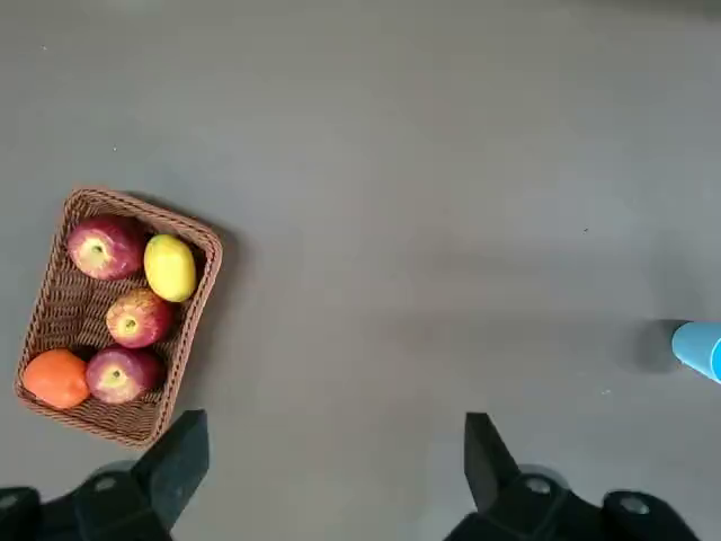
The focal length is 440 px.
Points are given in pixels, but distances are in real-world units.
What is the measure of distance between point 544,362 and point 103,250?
57.4cm

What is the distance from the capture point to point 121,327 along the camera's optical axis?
51.5cm

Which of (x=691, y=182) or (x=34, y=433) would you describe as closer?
(x=691, y=182)

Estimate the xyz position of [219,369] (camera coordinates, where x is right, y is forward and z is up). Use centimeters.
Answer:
(-19.6, 59.8, -12.7)

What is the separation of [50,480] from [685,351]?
88.3 cm

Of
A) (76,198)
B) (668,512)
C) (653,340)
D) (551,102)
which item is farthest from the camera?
(653,340)

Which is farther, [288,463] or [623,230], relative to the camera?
[288,463]

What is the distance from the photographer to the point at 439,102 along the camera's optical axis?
21.88 inches

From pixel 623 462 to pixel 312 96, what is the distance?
65.7 centimetres

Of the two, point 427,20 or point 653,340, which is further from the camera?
point 653,340

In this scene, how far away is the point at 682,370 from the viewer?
595 mm

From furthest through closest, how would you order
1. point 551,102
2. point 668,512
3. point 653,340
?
1. point 653,340
2. point 551,102
3. point 668,512

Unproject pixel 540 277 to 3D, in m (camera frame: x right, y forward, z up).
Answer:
(0.237, 0.581, -0.001)

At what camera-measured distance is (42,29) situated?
21.57 inches

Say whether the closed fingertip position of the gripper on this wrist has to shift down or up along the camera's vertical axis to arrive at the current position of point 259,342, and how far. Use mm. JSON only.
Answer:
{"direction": "down", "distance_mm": 38}

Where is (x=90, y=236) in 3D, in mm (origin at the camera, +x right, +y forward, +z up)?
(-311, 497, 47)

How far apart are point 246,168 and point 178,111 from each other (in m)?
0.112

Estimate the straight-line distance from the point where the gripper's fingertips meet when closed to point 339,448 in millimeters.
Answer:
493

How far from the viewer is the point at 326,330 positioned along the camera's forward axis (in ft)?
1.940

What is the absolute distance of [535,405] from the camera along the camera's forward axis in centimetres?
60.2

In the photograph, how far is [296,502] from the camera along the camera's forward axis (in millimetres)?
620

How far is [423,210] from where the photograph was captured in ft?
1.876

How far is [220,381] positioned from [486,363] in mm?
365

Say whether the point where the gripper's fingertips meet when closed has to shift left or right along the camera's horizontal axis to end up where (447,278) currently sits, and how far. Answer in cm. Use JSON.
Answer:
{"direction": "right", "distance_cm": 12.2}

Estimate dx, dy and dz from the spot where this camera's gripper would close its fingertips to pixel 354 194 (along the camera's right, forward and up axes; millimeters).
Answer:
(-2, 414, 158)

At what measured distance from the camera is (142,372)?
53.3 cm

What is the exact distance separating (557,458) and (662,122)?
47.1 cm
